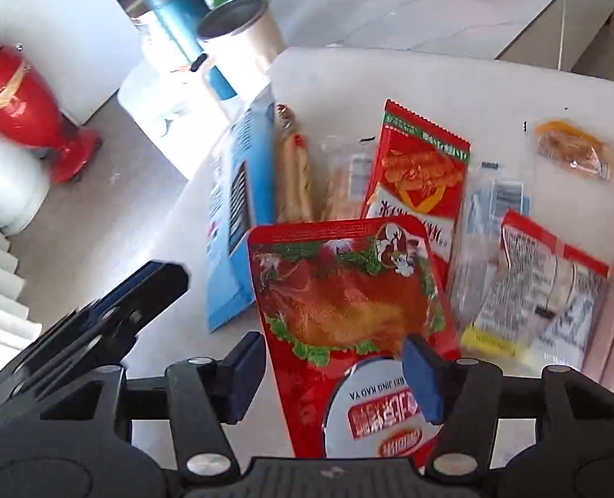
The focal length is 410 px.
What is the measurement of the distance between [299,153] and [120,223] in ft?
3.518

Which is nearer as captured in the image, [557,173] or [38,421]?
[38,421]

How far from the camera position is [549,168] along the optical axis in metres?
0.225

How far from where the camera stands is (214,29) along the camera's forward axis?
1.332 feet

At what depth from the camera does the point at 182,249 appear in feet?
0.986

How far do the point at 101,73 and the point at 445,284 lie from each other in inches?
66.22

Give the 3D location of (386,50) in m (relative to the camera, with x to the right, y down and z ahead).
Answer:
(0.065, -0.167, 0.320)

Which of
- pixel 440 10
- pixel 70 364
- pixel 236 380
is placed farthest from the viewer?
pixel 440 10

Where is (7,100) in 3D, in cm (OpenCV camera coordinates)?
(-93.3, -44.8, 98.7)

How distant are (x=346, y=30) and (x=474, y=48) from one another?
190 millimetres

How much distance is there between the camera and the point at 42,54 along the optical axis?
1.210m

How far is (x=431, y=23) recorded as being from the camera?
1.614ft

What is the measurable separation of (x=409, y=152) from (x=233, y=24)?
28.4 cm

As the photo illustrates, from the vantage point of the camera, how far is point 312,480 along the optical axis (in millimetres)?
53

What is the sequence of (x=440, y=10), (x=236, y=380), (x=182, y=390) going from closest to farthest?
(x=182, y=390) → (x=236, y=380) → (x=440, y=10)

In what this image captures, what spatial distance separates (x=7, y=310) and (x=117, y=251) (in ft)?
1.567

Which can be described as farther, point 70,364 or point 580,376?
point 70,364

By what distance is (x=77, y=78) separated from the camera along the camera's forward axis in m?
1.371

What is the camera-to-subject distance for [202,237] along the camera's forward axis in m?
0.298

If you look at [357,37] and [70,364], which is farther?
[357,37]

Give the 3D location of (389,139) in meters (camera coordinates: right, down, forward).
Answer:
(0.047, -0.063, 0.232)

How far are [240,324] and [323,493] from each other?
209 millimetres

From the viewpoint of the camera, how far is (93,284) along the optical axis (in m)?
1.104
